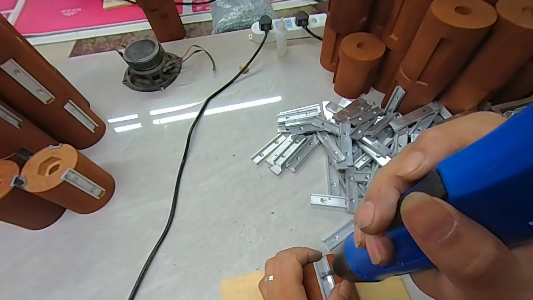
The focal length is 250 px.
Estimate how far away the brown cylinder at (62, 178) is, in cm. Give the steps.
Opposite edges: (28, 159), (112, 196)
Physical span ≈ 14.8 cm
Span in the image = sqrt((112 - 28)^2 + (196 - 159)^2) = 92 px
Distance from the camera = focal length * physical span / span in the image = 250 * 14.8 / 92 = 40.2 cm
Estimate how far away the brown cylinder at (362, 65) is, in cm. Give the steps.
Opposite edges: (368, 33), (342, 97)
Physical span ≈ 13.9 cm
Span in the image = sqrt((368 - 342)^2 + (97 - 33)^2) = 69 px
Distance from the camera = focal length * physical span / span in the image = 250 * 13.9 / 69 = 50.4 cm
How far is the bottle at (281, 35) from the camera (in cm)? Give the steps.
Opposite edges: (282, 17), (281, 58)
Physical span ≈ 9.3 cm
Span in the image = sqrt((282 - 281)^2 + (58 - 17)^2) = 41 px
Distance from the camera = focal length * physical span / span in the image = 250 * 9.3 / 41 = 56.7 cm
